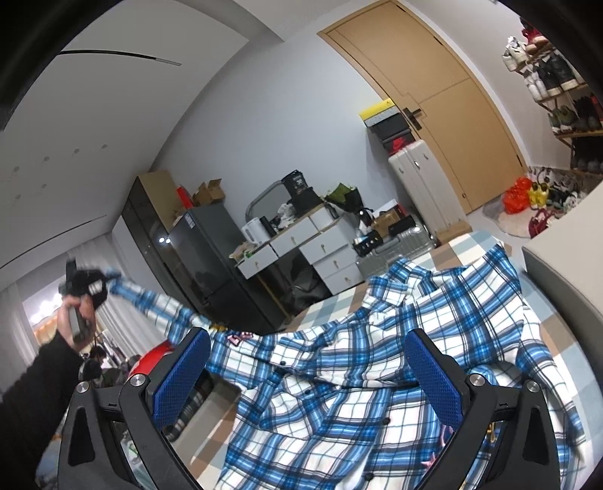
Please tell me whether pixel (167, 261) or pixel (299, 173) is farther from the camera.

pixel (167, 261)

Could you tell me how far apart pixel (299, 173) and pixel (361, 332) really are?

4.6ft

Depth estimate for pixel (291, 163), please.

6.3ft

